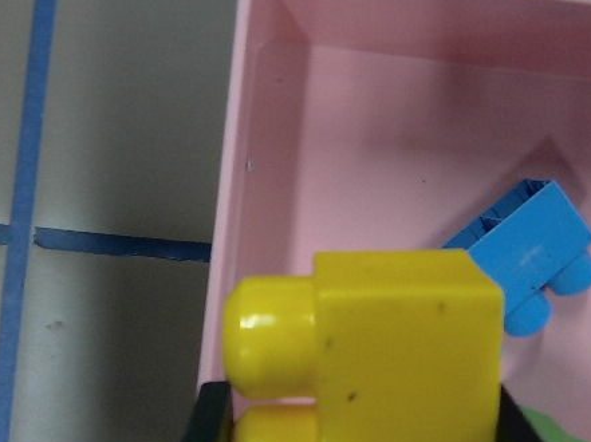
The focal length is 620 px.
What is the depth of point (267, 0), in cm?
24.2
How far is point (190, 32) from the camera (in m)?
0.312
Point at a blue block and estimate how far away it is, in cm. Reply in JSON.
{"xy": [530, 239], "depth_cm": 29.9}
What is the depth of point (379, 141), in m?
0.323
